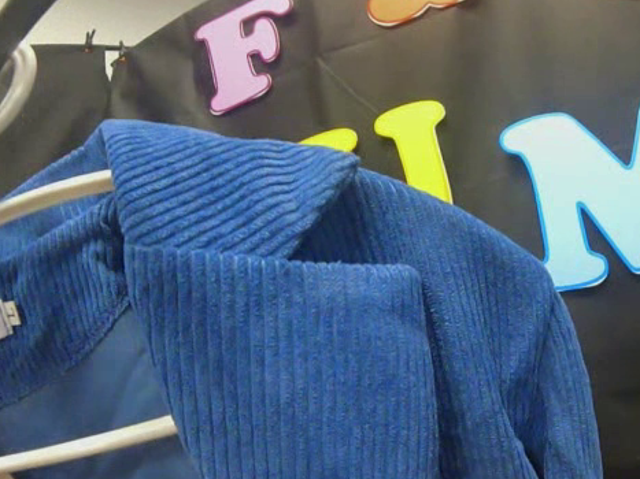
In terms of distance to the camera, which is greater: point [151, 270] or point [485, 366]? Tell me briefly. It's point [485, 366].
Find a ribbed corduroy jacket. Give the pixel, then the depth in cm. Answer None if you can't see it. [329, 387], 11.7 cm
What's the camera's distance to point [391, 476]? Tell me briefly. It's roughly 11.3 cm from the lens.
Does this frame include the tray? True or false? False.
